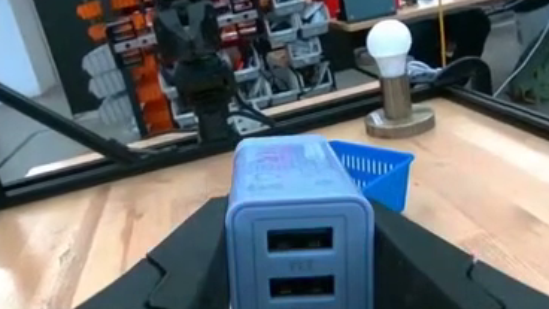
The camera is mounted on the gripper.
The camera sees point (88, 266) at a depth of 1.6 feet.
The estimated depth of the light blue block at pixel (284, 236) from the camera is 0.3 feet.
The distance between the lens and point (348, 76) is 8.5 feet.
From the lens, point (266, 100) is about 7.3 feet away.
